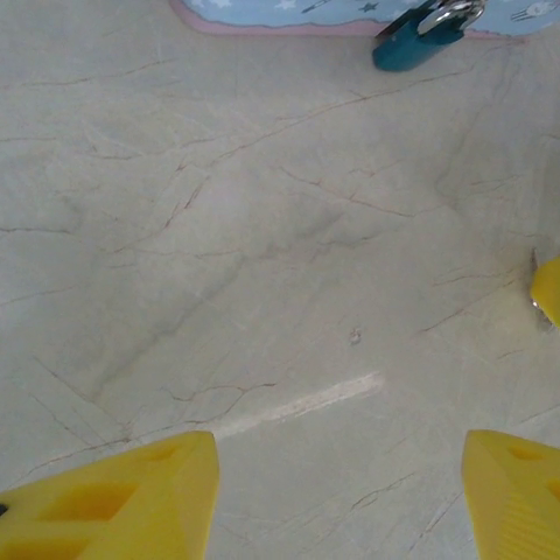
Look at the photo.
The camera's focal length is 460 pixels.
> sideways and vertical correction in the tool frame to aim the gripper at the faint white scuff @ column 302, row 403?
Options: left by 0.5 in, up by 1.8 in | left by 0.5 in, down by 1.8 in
left by 0.5 in, down by 1.8 in
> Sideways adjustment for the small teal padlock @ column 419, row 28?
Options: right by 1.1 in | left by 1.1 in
right by 1.1 in
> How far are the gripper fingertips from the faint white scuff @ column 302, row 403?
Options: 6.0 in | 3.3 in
3.3 in
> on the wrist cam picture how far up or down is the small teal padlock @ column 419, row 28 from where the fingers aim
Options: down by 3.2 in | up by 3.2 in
up by 3.2 in
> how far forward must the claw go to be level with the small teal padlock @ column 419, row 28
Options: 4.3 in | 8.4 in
4.3 in
